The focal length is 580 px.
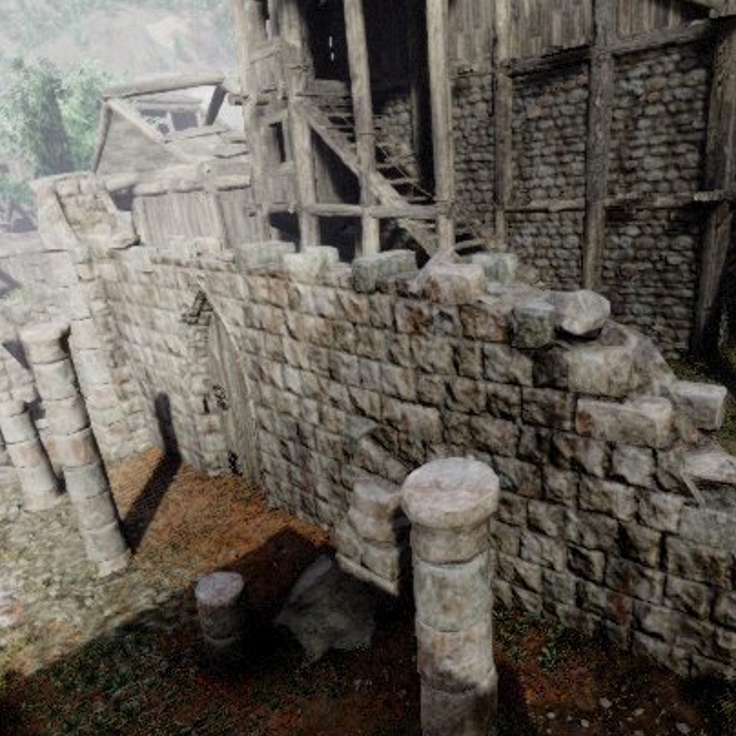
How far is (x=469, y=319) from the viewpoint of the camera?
6.01 meters

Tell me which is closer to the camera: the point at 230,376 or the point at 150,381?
the point at 230,376

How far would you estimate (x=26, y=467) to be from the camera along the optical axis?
11.4m

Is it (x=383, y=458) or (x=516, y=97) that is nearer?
(x=383, y=458)

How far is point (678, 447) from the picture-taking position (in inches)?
195

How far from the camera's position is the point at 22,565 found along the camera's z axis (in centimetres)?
974

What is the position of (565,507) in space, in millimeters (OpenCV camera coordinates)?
(2034, 1445, 5723)

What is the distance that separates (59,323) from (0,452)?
7656 millimetres

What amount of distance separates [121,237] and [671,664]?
11384mm

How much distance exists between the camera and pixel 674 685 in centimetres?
524

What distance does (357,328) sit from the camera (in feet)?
24.2

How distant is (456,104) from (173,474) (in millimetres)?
11011

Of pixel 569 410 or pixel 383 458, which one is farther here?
pixel 383 458

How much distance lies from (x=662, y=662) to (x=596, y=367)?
124 inches

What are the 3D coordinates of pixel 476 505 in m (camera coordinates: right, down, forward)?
(0.61, 0.78, 3.15)

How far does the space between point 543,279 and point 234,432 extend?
8.38 m

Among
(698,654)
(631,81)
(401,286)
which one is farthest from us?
(631,81)

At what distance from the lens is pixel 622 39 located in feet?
39.6

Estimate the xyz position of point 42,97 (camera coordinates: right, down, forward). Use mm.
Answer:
(-16264, -13329, 32434)

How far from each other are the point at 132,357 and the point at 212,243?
3.82 metres

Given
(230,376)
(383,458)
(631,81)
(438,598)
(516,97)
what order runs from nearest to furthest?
(438,598)
(383,458)
(230,376)
(631,81)
(516,97)

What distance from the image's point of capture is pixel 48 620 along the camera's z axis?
8.24 meters

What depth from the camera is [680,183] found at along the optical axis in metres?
11.9
